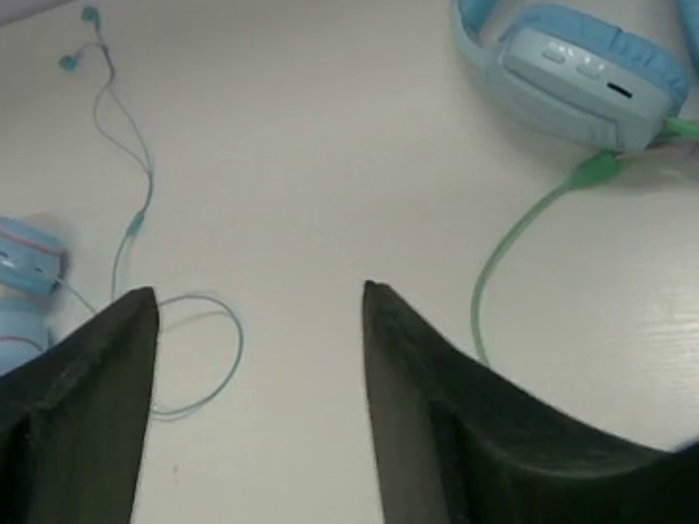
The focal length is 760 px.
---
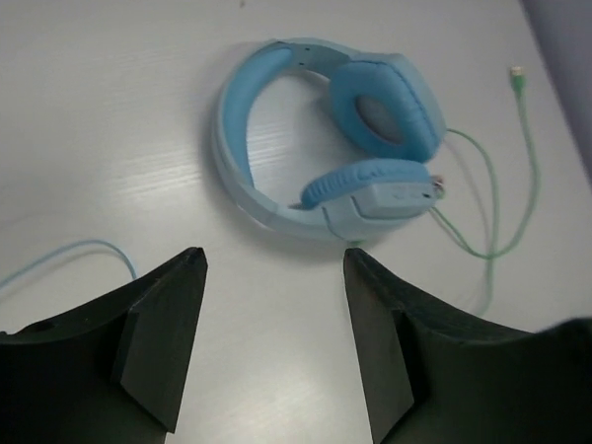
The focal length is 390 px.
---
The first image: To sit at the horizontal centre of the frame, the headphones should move left.
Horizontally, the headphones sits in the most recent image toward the right.
